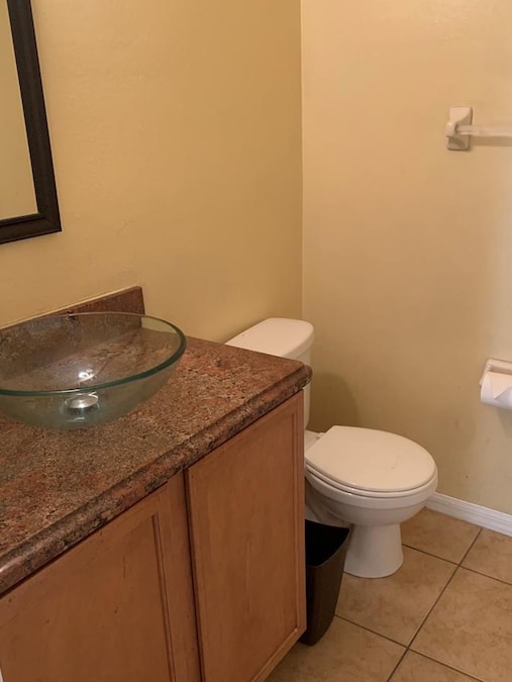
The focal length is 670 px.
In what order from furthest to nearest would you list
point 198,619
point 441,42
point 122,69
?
point 441,42 > point 122,69 > point 198,619

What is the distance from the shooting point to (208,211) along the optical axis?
2.01 metres

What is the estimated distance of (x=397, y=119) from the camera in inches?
85.1

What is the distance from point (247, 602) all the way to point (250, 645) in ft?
0.42

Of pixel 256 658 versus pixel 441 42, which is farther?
pixel 441 42

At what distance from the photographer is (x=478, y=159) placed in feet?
6.70

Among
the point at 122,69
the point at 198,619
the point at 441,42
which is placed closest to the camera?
the point at 198,619

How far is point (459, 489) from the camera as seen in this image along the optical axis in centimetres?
242

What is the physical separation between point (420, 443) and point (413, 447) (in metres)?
0.38

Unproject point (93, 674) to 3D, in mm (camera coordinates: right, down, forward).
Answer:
(-277, 568, 1149)

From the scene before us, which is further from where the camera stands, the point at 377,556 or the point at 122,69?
the point at 377,556

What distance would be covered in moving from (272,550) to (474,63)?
1.49 meters

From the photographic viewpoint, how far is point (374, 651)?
190cm

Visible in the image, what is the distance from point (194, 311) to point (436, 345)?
86 centimetres

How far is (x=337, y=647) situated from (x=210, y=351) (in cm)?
95

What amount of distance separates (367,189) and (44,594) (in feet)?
5.60

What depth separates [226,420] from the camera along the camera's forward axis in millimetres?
1326

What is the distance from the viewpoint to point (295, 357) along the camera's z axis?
210 cm

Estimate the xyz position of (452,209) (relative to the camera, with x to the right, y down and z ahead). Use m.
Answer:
(0.63, -0.42, 2.13)

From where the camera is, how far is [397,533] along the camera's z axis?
2165 millimetres

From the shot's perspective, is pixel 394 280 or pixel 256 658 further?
pixel 394 280

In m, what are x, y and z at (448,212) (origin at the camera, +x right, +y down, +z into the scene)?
(0.62, -0.41, 2.15)

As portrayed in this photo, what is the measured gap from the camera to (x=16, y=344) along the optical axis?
59.3 inches
